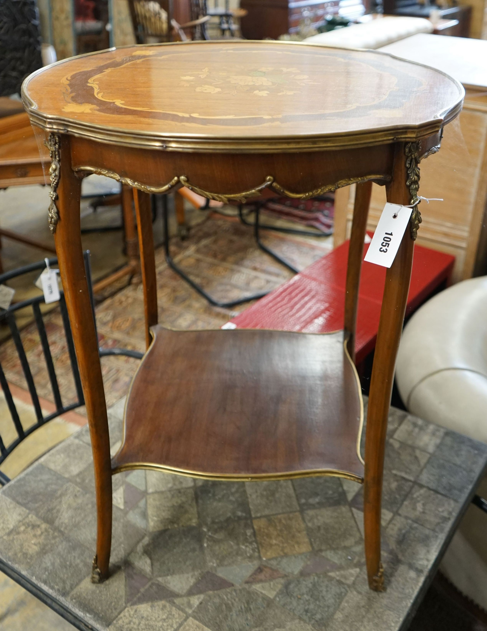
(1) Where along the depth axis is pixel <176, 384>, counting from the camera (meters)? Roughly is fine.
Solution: 1.59 m, roughly.
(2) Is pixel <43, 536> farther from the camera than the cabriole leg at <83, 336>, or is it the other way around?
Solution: Pixel <43, 536> is the farther one.
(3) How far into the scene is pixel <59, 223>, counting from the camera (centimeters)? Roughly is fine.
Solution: Around 121 cm.
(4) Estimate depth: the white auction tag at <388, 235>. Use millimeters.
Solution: Estimated at 1157 mm.
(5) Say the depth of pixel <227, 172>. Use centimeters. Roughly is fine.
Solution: Approximately 111 cm.
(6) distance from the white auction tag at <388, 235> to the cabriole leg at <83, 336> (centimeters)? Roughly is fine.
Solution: That's roughly 45 cm.
